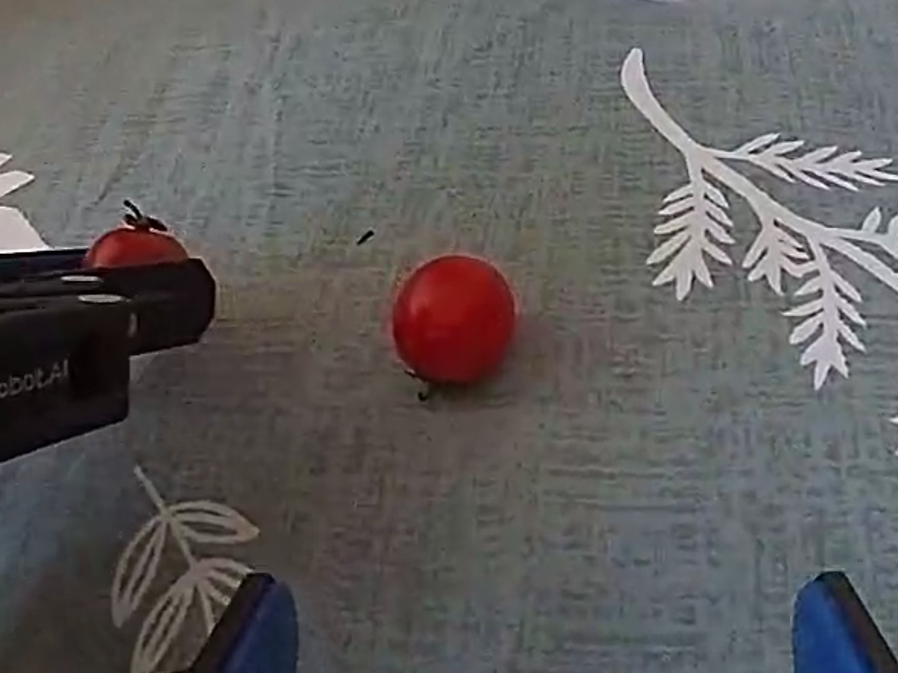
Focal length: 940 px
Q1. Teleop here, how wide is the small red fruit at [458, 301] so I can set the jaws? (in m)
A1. about 0.025 m

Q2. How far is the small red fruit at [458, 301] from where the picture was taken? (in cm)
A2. about 19.3 cm

